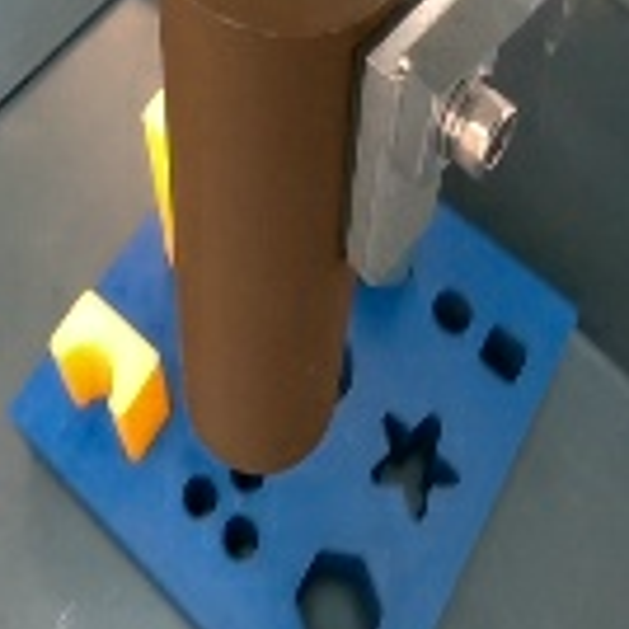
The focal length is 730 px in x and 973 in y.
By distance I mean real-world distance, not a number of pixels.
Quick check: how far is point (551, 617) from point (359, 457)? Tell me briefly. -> 5.2 inches
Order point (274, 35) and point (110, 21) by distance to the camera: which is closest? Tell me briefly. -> Point (274, 35) is nearer the lens.
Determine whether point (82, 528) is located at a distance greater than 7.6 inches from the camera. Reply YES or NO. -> YES
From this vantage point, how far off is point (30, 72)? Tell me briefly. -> I'd say 20.7 inches.
